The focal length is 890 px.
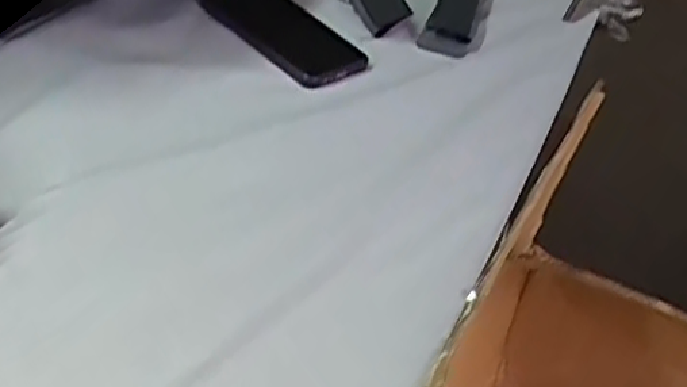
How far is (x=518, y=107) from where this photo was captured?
779mm

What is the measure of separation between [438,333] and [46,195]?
0.293 m

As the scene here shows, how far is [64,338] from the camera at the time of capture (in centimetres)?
53.5

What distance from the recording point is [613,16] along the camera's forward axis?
92.2 centimetres

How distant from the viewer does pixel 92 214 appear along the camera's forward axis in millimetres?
630

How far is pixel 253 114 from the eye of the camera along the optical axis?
734mm

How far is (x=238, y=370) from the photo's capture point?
0.545 m

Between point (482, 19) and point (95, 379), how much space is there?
1.767 feet

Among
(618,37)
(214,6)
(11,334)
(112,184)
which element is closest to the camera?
(11,334)

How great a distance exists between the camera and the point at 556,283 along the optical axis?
3.066 ft

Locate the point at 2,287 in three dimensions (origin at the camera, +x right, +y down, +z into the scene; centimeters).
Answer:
(-21.2, 5.8, 54.6)

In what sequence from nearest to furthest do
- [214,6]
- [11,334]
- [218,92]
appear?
[11,334] → [218,92] → [214,6]

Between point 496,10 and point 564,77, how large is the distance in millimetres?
116

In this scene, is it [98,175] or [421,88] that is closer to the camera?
[98,175]

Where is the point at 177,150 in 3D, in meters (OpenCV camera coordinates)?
(-0.131, -0.034, 0.698)

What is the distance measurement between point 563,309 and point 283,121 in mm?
400

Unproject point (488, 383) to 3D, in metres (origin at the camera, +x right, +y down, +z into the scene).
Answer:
(0.174, 0.227, 1.061)

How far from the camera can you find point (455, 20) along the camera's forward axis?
0.846 meters

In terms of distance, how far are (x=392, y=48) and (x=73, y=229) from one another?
34.4 cm

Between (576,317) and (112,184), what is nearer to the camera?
(112,184)

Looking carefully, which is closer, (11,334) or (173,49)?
(11,334)

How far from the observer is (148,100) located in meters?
0.715

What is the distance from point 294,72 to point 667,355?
1.527ft
